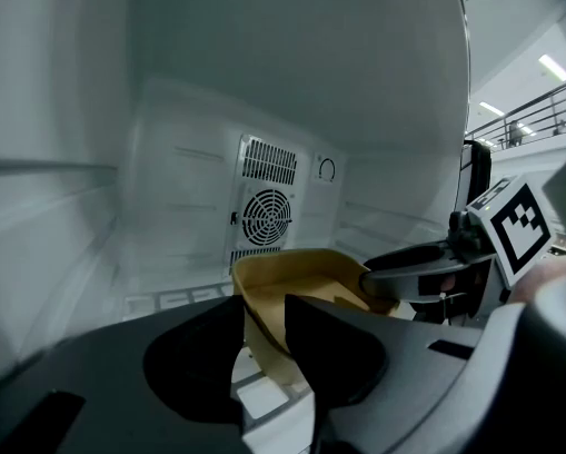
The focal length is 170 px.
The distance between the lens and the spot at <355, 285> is 178 mm.
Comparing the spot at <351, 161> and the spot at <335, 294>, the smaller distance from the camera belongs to the spot at <335, 294>.
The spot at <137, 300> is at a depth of 134 mm.
